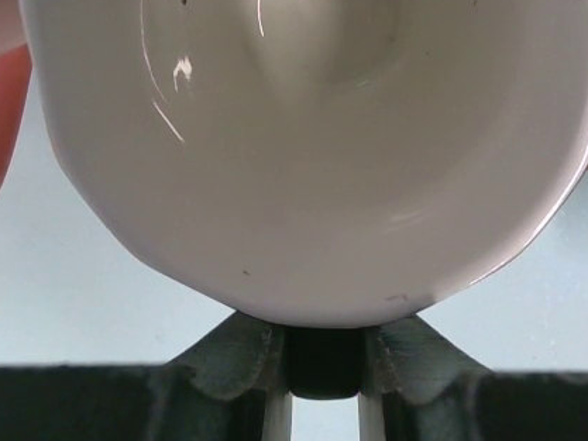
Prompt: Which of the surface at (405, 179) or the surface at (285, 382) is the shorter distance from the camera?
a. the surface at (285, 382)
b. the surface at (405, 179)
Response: a

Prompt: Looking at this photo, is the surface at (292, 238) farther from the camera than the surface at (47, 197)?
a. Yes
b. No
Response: b

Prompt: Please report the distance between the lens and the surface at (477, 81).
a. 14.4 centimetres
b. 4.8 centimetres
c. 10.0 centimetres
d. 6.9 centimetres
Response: c

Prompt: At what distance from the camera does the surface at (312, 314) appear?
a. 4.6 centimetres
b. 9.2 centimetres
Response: b

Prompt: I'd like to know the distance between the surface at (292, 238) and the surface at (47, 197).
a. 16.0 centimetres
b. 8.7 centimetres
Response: a

